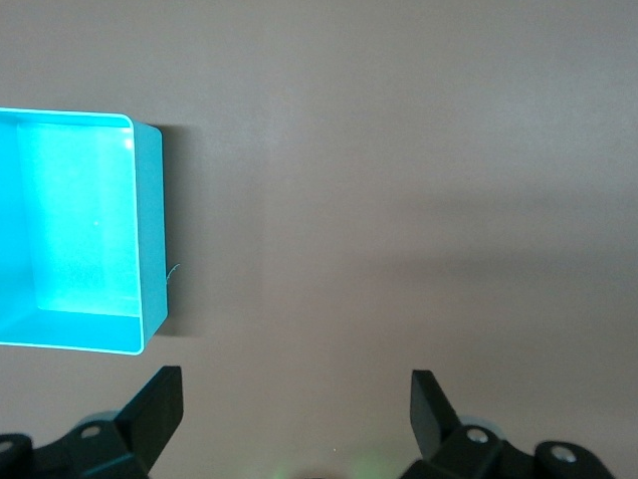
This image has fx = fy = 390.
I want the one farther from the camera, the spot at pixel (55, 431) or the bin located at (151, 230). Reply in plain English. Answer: The spot at pixel (55, 431) sits farther back.
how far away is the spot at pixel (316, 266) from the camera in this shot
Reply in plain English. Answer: About 23.7 inches from the camera.
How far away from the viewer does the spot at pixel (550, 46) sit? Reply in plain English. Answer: 20.6 inches from the camera.
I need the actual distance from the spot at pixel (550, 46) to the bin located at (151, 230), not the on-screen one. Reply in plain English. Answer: It comes to 23.8 inches.
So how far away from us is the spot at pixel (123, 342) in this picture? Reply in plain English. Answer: Around 22.2 inches.
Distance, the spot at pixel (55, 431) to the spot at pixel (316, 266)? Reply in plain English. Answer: Just about 22.2 inches.
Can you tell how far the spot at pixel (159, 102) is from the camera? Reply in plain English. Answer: Estimated at 22.2 inches.
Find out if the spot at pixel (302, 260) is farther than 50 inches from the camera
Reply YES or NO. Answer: NO
